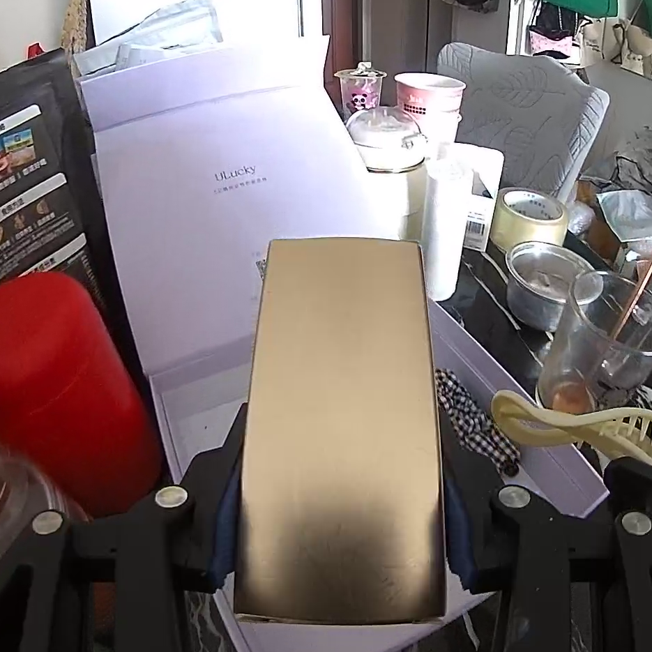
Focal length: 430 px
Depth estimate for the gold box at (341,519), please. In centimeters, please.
8.3 centimeters
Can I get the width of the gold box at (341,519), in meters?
0.044 meters
